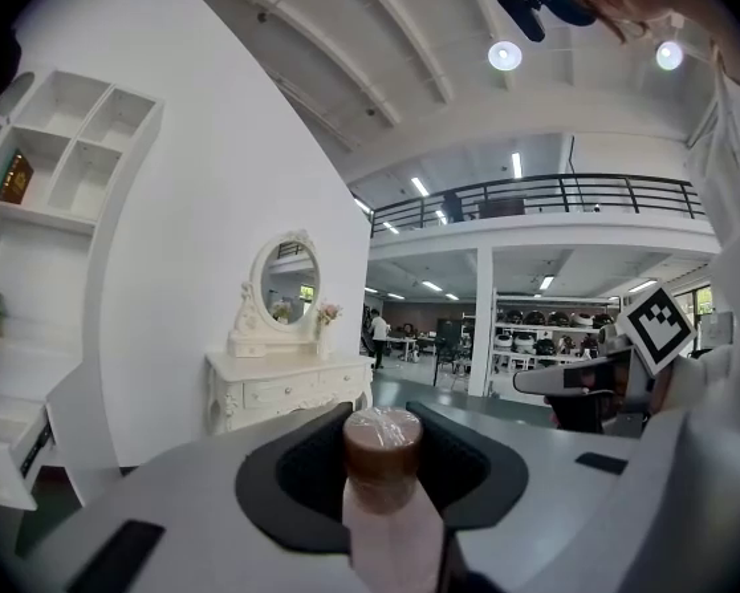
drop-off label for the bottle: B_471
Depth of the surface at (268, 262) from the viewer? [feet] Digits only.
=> 4.0
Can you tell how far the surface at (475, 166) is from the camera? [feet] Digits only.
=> 13.9
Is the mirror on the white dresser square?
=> No, the mirror on the dresser is oval.
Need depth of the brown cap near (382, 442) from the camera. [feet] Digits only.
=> 0.2
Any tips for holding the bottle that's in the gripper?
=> Keep it upright and grip it just firmly enough that it doesn't slip or get squashed.
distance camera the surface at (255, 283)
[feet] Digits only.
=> 3.6
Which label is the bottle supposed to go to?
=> The bottle should go to B_471.
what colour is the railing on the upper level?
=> Black
